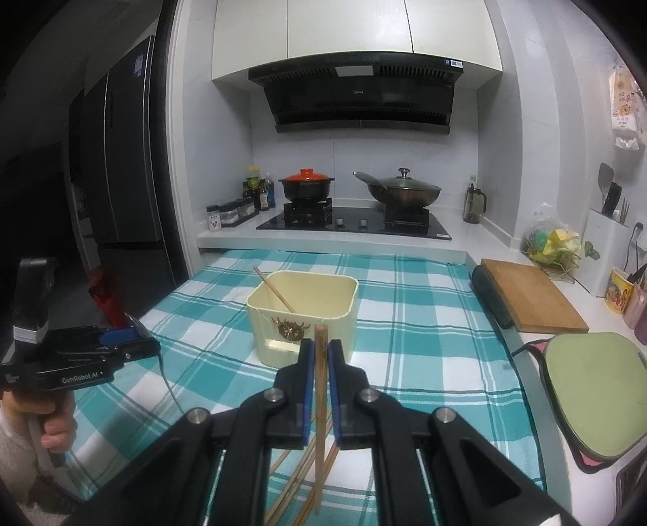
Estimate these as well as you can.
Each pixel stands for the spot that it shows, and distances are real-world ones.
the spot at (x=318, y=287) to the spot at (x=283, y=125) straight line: 1051 millimetres
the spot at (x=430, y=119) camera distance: 910 millimetres
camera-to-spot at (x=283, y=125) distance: 1093 millimetres
